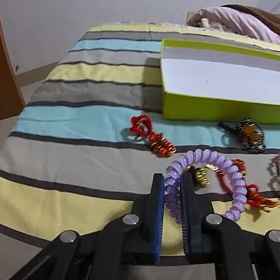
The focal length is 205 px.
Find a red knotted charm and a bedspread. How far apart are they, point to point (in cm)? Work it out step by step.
Red knotted charm: at (152, 135), depth: about 19.3 cm
Bedspread: at (51, 196), depth: about 14.1 cm
Gap across the image: about 9.5 cm
Depth gap = 19.3 - 14.1 = 5.2 cm
Total distance = sqrt(gap across the image^2 + depth gap^2) = sqrt(9.5^2 + 5.2^2) = 10.8 cm
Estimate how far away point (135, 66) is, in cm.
29.3
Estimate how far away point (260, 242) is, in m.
0.06
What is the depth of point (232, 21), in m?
0.64
